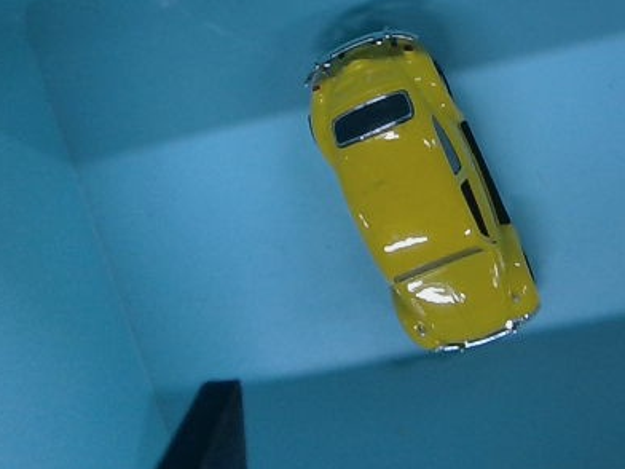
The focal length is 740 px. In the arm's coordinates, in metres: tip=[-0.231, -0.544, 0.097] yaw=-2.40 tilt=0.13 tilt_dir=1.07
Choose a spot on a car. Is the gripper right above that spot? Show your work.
Car: pixel (393, 134)
Spot straight below the gripper: (468, 277)
Offset right in the picture ≈ -0.022 m
Offset up in the picture ≈ 0.046 m
Picture right, in the arm's axes = (cos(yaw), sin(yaw)) = (cos(-2.40), sin(-2.40)) = (-0.737, -0.675)
Picture up, in the arm's axes = (-sin(yaw), cos(yaw)) = (0.675, -0.737)
Move = offset right · picture right + offset up · picture up = -0.022 · (-0.737, -0.675) + 0.046 · (0.675, -0.737) = (0.047, -0.019) m
Goal = tip + move = (-0.231, -0.544) + (0.047, -0.019) = (-0.184, -0.563) m
Distance to move = √(0.047² + (-0.019)²) = 0.051 m
Lined up (within 0.02 m)? 0.051 ≥ 0.02, so no
